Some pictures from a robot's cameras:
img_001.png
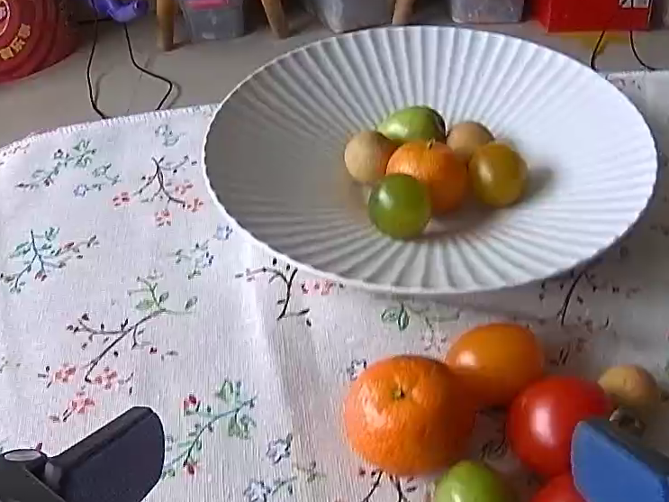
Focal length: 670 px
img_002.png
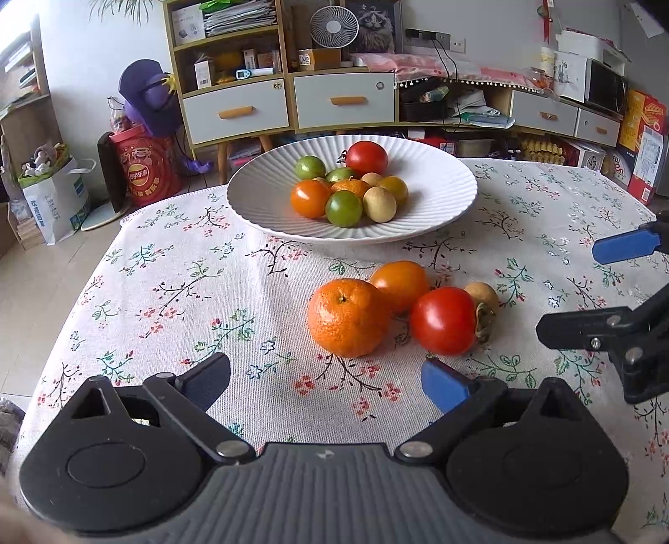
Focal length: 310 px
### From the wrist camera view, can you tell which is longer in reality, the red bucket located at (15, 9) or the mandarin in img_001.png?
the red bucket

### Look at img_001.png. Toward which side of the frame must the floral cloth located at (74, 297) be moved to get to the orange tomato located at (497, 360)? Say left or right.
right

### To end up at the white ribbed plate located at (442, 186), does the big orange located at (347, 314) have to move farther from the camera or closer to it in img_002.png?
farther

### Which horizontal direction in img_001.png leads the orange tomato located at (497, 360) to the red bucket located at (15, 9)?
left

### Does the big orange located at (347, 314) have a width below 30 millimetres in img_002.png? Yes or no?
no

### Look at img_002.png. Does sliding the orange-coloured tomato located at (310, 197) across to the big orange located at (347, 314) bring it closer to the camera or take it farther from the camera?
closer

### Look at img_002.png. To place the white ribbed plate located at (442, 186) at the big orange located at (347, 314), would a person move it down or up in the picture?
down

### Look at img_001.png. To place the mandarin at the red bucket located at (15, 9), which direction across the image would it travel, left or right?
left

